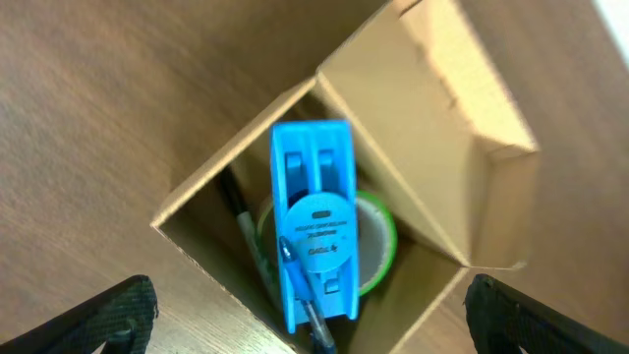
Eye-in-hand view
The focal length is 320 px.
What does the blue case measure across (cm)? Number only.
=> 5.4
Estimate the actual length of the blue case. (Unit: cm) Number only.
=> 13.4
How far is the blue case at (313, 168) located from the blue pen at (302, 288) (cm)? Number only.
=> 7.8
